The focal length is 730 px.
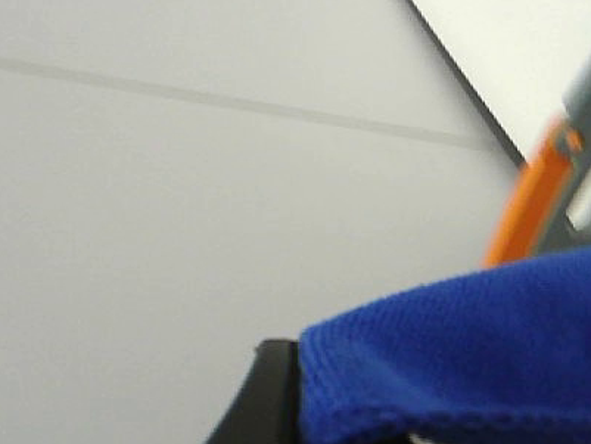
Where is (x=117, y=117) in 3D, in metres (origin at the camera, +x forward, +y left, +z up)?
(0.527, 0.129, 0.076)

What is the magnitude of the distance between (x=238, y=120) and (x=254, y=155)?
0.130 feet

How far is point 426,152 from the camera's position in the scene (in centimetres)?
65.1

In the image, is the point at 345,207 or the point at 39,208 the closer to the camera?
the point at 39,208

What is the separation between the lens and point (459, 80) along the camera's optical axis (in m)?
0.761

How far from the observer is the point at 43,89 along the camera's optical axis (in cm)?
51.6

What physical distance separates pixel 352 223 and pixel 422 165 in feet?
0.392

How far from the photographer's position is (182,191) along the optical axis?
0.504 metres

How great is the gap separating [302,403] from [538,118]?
602 mm

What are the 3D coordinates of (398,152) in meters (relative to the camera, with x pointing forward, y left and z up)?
(0.635, -0.090, 0.061)

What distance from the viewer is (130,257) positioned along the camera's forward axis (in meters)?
0.450

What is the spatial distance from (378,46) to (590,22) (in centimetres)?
21.6

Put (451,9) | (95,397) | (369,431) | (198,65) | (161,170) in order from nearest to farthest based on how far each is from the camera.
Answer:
(369,431), (95,397), (161,170), (198,65), (451,9)

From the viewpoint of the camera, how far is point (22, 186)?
0.453 meters

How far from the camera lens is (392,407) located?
9.2cm

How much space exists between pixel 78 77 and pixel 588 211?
1.201ft

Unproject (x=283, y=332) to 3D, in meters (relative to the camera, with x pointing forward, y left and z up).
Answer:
(0.455, 0.007, -0.069)

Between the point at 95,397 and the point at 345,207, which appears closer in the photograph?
the point at 95,397

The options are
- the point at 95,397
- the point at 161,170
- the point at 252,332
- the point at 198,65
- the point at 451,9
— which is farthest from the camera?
the point at 451,9

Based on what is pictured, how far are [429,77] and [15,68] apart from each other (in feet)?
1.335

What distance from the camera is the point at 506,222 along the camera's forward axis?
42.8 cm

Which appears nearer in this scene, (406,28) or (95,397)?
(95,397)

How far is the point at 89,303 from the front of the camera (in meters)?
0.417
